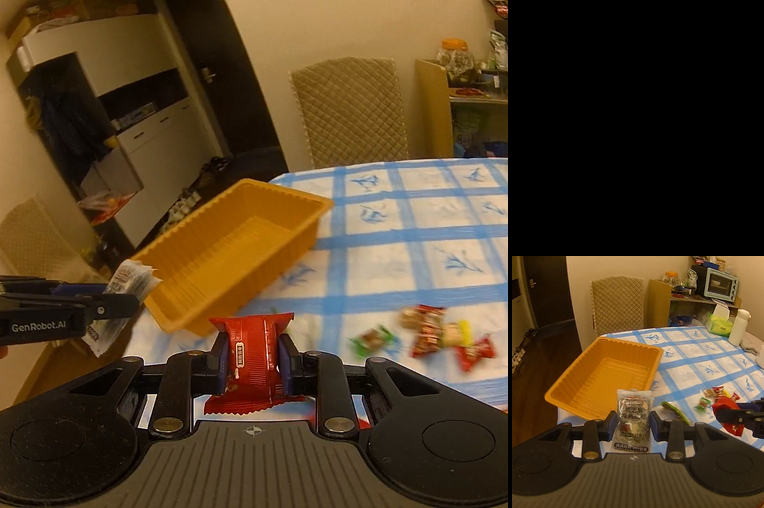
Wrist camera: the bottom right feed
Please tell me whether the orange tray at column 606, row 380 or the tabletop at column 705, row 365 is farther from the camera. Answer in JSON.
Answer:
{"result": "tabletop"}
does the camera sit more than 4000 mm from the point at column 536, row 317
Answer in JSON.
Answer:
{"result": false}
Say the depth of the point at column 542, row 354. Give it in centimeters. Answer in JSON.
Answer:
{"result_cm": 177.7}
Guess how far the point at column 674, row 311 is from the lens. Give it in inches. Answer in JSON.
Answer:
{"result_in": 54.6}
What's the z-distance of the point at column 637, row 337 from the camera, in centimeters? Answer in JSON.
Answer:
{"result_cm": 57.9}
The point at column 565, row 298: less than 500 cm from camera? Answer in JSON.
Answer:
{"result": true}
